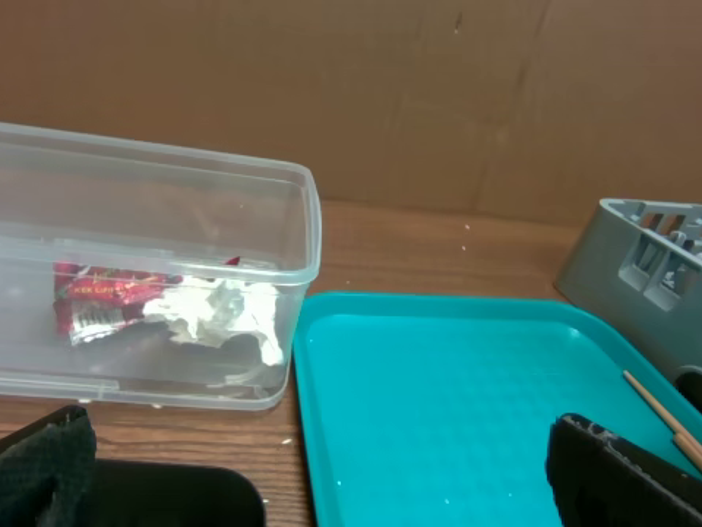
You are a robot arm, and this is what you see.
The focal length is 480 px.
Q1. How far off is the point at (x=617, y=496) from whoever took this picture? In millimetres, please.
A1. 77 millimetres.

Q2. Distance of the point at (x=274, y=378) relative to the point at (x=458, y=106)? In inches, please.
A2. It comes to 16.9 inches.

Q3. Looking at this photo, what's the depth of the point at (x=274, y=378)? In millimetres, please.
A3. About 304 millimetres from the camera.

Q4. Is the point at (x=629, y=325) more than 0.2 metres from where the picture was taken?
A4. Yep.

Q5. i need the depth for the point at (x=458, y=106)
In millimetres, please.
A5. The camera is 588 millimetres from the point at (x=458, y=106).

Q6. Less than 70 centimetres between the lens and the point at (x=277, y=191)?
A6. Yep.

